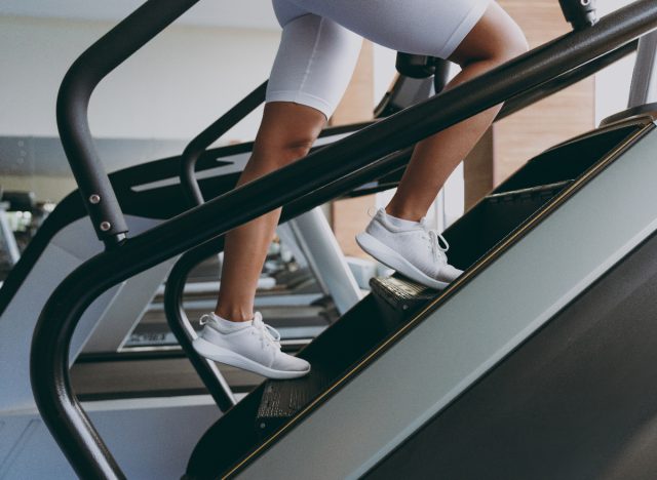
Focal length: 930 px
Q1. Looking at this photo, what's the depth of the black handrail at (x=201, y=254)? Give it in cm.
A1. 235.5 centimetres.

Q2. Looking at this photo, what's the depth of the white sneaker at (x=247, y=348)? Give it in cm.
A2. 193.5 centimetres.

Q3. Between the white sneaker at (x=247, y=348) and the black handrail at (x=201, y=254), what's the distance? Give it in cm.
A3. 48.6 centimetres.

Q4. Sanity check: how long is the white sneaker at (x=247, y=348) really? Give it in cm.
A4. 24.0 centimetres.

